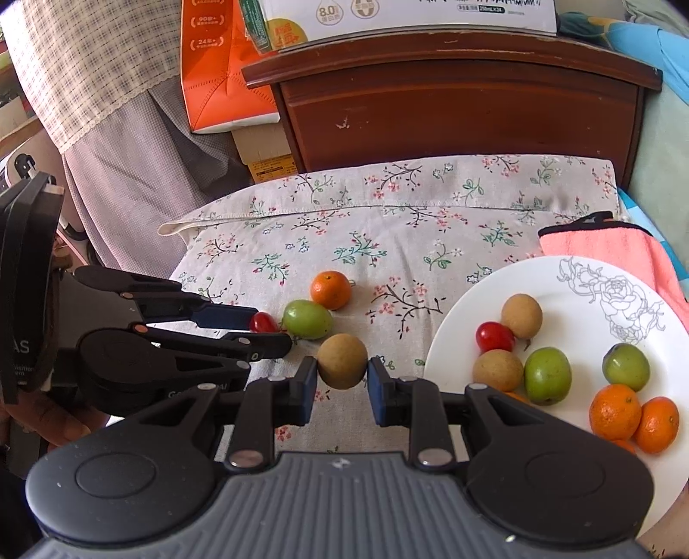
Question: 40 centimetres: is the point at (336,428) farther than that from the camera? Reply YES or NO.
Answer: NO

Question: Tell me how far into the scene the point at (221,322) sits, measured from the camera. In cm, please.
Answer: Approximately 22.4 centimetres

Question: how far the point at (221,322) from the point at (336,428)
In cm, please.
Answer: Approximately 11.2 centimetres

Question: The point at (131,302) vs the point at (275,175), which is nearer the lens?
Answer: The point at (131,302)

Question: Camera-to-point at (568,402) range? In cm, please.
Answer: Approximately 14.6 centimetres

